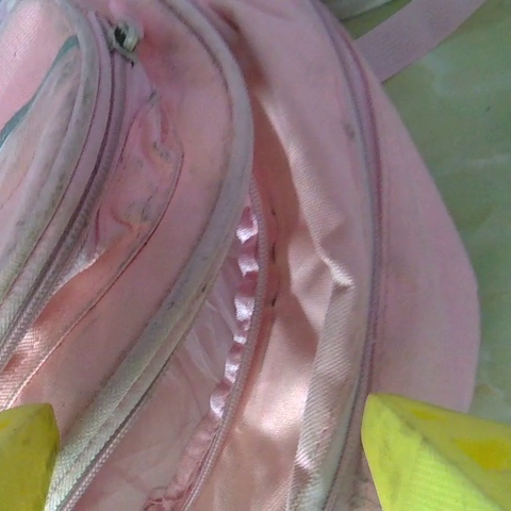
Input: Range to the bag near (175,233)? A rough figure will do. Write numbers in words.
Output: twelve centimetres
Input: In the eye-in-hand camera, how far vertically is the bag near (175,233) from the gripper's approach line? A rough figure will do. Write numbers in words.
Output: up by three centimetres
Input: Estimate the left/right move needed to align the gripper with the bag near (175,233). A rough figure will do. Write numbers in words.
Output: left by one centimetre
